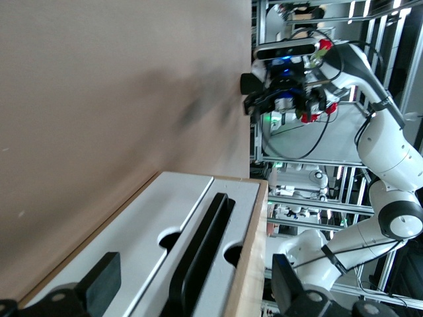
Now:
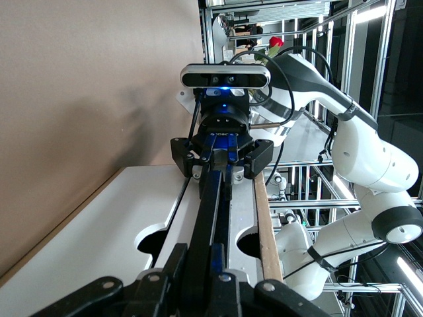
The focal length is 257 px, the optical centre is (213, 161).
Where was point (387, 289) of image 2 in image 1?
[415, 305]
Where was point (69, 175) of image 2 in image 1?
[120, 180]
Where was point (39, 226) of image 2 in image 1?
[99, 216]
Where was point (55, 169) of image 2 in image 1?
[111, 177]
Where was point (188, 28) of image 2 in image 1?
[236, 30]
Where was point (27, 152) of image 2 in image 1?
[96, 168]
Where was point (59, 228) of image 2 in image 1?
[111, 218]
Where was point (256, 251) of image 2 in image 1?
[235, 261]
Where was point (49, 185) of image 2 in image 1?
[107, 188]
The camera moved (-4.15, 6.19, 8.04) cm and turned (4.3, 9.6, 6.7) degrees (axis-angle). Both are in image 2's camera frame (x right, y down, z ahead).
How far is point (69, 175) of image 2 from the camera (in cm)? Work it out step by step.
Same point in image 1: (120, 180)
Lens distortion: small
With the camera's turn undone = (120, 180) rotated by (-4.3, -9.6, -6.7) degrees = (71, 216)
Parallax in y = 216 - 175 = 41 px
Pixels from centre = 216 - 161 = 55 px
Depth = (focal length * move down - pixels from centre * move ahead) / parallax = (257 * 6.19 - 55 * 8.04) / 41 = (1590.83 - 442.2) / 41 = 1148.63 / 41 = 28.0 cm
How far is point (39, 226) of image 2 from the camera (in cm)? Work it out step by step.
Same point in image 1: (99, 216)
Lens distortion: small
With the camera's turn undone = (99, 216) rotated by (-4.3, -9.6, -6.7) degrees = (49, 260)
Parallax in y = 260 - 226 = 34 px
Pixels from centre = 260 - 161 = 99 px
Depth = (focal length * move down - pixels from centre * move ahead) / parallax = (257 * 6.19 - 99 * 8.04) / 34 = (1590.83 - 795.96) / 34 = 794.87 / 34 = 23.4 cm
